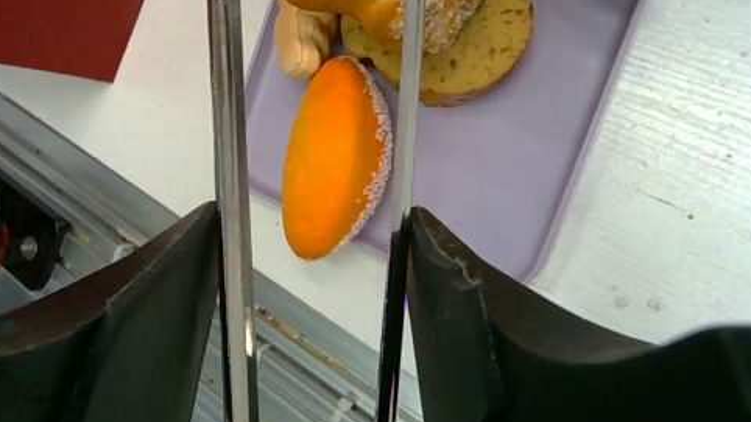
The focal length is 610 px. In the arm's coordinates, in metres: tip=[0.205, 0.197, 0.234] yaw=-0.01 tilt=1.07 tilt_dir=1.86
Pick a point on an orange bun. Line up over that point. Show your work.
Orange bun: at (335, 168)
Going straight down, the gripper lands at: (512, 220)
Offset right in the picture ≈ -0.083 m
Offset up in the picture ≈ 0.028 m
Picture right, in the arm's axes = (cos(yaw), sin(yaw)) = (cos(-0.01), sin(-0.01)) = (1.000, -0.010)
Picture up, in the arm's axes = (-sin(yaw), cos(yaw)) = (0.010, 1.000)
Move = offset right · picture right + offset up · picture up = -0.083 · (1.000, -0.010) + 0.028 · (0.010, 1.000) = (-0.083, 0.029) m
New position = tip + move = (0.205, 0.197) + (-0.083, 0.029) = (0.122, 0.226) m
Distance to move = √((-0.083)² + 0.029²) = 0.088 m
Lined up before the move (within 0.02 m)? 0.088 ≥ 0.02, so no
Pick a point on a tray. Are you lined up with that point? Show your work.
Tray: at (499, 156)
Going straight down, the gripper lands at: (512, 220)
Offset right in the picture ≈ -0.006 m
Offset up in the picture ≈ 0.037 m
Picture right, in the arm's axes = (cos(yaw), sin(yaw)) = (cos(-0.01), sin(-0.01)) = (1.000, -0.010)
Picture up, in the arm's axes = (-sin(yaw), cos(yaw)) = (0.010, 1.000)
Move = offset right · picture right + offset up · picture up = -0.006 · (1.000, -0.010) + 0.037 · (0.010, 1.000) = (-0.006, 0.037) m
New position = tip + move = (0.205, 0.197) + (-0.006, 0.037) = (0.199, 0.234) m
Distance to move = √((-0.006)² + 0.037²) = 0.037 m
Lined up (within 0.02 m)? 0.037 ≥ 0.02, so no
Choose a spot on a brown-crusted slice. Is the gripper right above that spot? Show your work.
Brown-crusted slice: at (488, 47)
Going straight down, the gripper lands at: (512, 220)
Offset right in the picture ≈ -0.004 m
Offset up in the picture ≈ 0.093 m
Picture right, in the arm's axes = (cos(yaw), sin(yaw)) = (cos(-0.01), sin(-0.01)) = (1.000, -0.010)
Picture up, in the arm's axes = (-sin(yaw), cos(yaw)) = (0.010, 1.000)
Move = offset right · picture right + offset up · picture up = -0.004 · (1.000, -0.010) + 0.093 · (0.010, 1.000) = (-0.003, 0.093) m
New position = tip + move = (0.205, 0.197) + (-0.003, 0.093) = (0.202, 0.290) m
Distance to move = √((-0.003)² + 0.093²) = 0.093 m
Lined up (within 0.02 m)? 0.093 ≥ 0.02, so no
